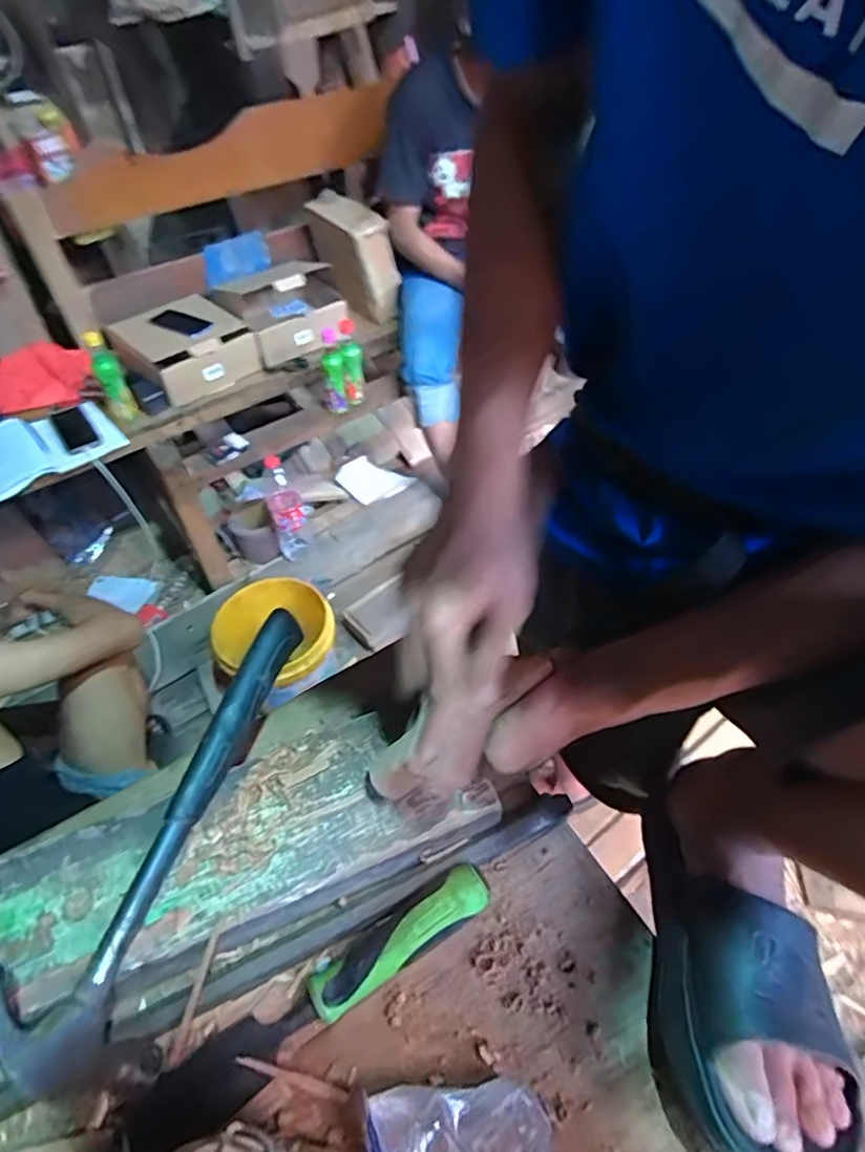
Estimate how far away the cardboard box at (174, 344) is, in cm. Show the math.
Edge pixels: (126, 365), (242, 321)
Real span ~ 31.2 cm
Span in the image = sqrt((242 - 126)**2 + (365 - 321)**2) = 124 px
Focal length ~ 600 px
Distance = focal length * real span / span in the image = 600 * 31.2 / 124 = 151.0 cm
